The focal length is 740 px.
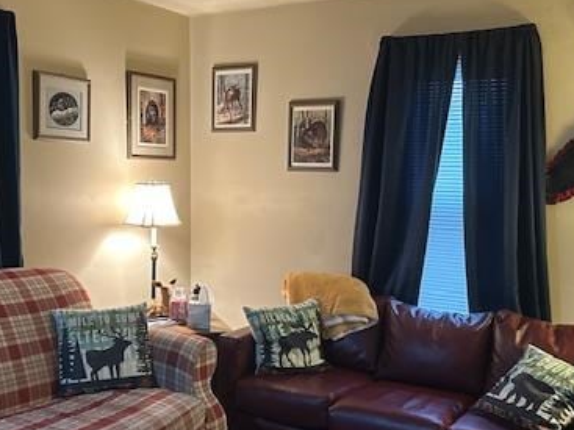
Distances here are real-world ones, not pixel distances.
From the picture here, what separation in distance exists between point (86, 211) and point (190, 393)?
1343 mm

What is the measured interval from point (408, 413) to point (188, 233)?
2.17 meters

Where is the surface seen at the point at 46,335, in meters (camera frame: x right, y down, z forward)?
(-1.06, 0.53, 3.18)

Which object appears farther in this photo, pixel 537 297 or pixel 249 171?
pixel 249 171

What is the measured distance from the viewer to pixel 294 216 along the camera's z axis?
4442mm

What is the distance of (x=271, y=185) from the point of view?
178 inches

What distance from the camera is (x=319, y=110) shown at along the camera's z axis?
14.1ft

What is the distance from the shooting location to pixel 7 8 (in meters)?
3.51

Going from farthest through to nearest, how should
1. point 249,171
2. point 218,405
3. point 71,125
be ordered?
point 249,171 > point 71,125 > point 218,405

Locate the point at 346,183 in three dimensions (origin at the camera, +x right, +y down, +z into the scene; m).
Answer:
(0.34, -0.18, 4.27)

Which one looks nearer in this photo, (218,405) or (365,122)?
(218,405)

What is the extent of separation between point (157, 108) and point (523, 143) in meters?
2.12

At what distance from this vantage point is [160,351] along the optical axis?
3258mm

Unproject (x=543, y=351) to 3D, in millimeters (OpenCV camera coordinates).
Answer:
(1124, 599, 3304)

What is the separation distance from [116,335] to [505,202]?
196 cm

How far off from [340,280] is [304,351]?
461 millimetres

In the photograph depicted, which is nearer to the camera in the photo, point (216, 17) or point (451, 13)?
point (451, 13)

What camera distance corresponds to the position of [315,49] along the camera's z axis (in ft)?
14.2

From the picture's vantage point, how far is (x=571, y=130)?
12.0 ft

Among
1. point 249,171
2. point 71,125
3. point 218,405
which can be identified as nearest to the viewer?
point 218,405

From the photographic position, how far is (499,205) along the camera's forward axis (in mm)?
3710

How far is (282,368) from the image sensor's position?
3.58 m

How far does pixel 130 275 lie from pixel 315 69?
1.63 metres
